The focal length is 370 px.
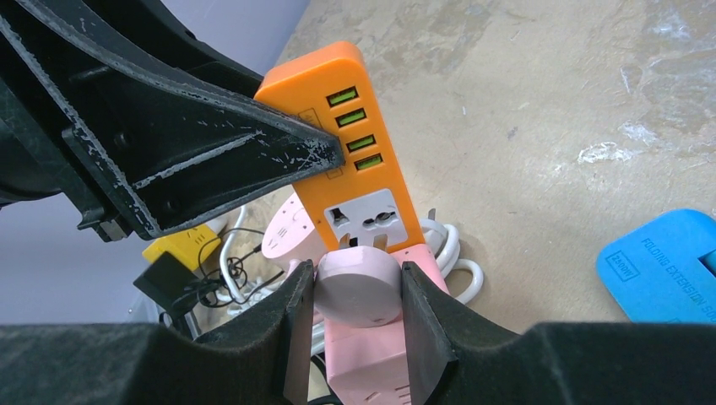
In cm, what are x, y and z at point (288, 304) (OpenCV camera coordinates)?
(-2.0, 2.6, 9.7)

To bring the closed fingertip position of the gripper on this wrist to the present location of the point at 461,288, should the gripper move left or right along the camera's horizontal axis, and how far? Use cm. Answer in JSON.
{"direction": "right", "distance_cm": 7.0}

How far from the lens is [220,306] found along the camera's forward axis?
18.25 inches

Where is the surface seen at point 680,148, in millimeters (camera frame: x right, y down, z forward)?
(174, -32, 199)

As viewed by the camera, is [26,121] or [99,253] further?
[99,253]

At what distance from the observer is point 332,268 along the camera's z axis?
13.9 centimetres

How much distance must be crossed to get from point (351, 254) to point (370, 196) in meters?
0.036

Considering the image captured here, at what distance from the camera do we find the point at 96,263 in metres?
0.616

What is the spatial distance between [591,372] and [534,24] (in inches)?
12.89

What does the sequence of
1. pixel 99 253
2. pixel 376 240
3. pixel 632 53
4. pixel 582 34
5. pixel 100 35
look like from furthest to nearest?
pixel 99 253
pixel 582 34
pixel 632 53
pixel 376 240
pixel 100 35

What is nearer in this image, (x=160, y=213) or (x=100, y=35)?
(x=100, y=35)

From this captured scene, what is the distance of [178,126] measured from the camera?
135 millimetres

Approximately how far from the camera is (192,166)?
143mm

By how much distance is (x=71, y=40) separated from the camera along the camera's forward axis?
109 millimetres

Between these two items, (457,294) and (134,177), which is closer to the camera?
(134,177)

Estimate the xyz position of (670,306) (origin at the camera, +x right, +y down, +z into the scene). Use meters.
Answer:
(0.142, 0.046, 0.168)

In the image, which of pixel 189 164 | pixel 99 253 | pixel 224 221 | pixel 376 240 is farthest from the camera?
pixel 99 253

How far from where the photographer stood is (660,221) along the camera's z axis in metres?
0.181

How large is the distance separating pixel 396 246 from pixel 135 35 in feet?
0.494

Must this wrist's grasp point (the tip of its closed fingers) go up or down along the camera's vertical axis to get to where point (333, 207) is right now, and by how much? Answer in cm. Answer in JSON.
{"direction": "up", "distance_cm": 2.6}

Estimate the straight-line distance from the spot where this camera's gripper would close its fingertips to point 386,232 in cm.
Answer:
3.6

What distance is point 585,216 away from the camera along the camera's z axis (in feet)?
0.723

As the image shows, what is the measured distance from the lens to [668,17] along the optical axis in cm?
22.6

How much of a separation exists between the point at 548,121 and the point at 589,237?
0.089 m

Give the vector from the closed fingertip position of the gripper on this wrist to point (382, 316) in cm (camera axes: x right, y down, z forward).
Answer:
(0.9, 1.8, 0.0)

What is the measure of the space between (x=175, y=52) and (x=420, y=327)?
154 millimetres

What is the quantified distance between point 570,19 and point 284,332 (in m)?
0.307
